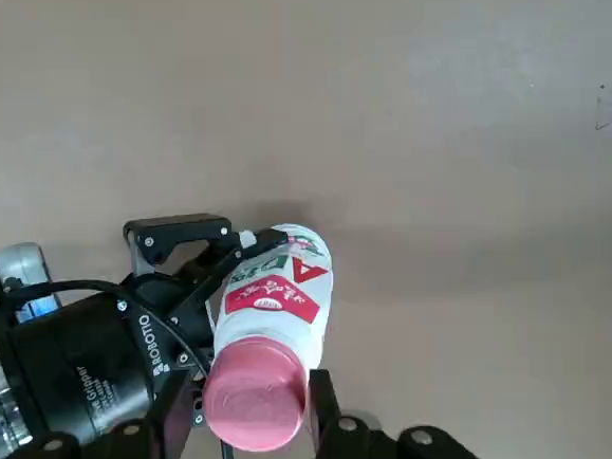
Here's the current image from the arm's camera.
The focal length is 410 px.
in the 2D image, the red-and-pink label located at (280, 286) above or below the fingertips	Above.
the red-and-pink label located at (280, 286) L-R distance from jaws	11 millimeters to the right.
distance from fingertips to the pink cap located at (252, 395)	7 millimeters.
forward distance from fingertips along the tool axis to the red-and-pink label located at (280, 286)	51 millimeters.
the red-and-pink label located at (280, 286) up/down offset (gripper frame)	27 millimeters up.
